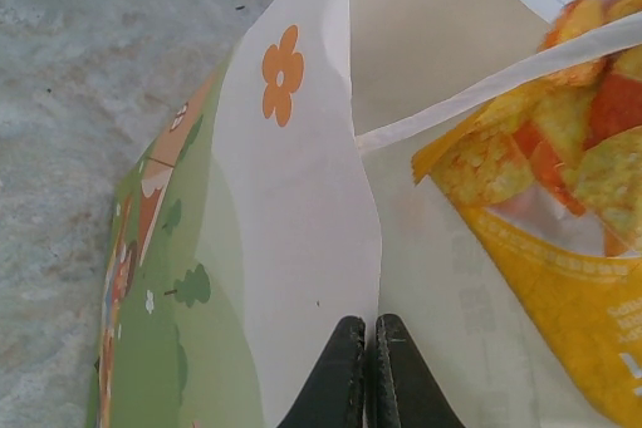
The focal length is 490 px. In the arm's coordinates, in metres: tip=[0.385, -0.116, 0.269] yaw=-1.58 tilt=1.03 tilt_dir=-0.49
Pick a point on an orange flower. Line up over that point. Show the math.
Orange flower: pixel (283, 65)
Where the gripper would land: (273, 349)
Error right in the image ≈ -0.010 m (as if seen from straight overhead; perspective puts the point's pixel right of the landing spot)
Error up in the image ≈ 0.075 m
Image right, in the arm's axes = (cos(yaw), sin(yaw)) = (cos(-1.58), sin(-1.58)) = (-0.009, -1.000)
Image up, in the arm's axes = (-sin(yaw), cos(yaw)) = (1.000, -0.009)
Move = error right · image right + error up · image up = -0.010 · (-0.009, -1.000) + 0.075 · (1.000, -0.009) = (0.075, 0.009) m
New position = tip + move = (0.385, -0.116) + (0.075, 0.009) = (0.460, -0.107) m
Length of the move = √(0.075² + 0.009²) = 0.076 m
Lined up already (within 0.02 m)? 0.076 ≥ 0.02, so no
